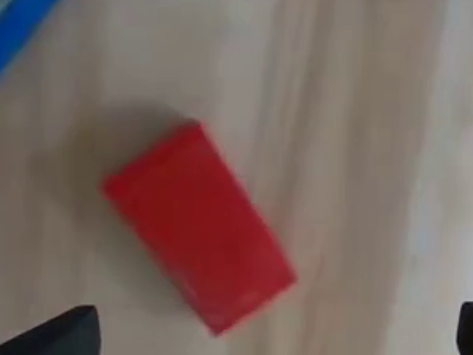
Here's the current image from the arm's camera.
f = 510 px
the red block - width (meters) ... 0.034
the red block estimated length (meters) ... 0.060
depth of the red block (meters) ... 0.153
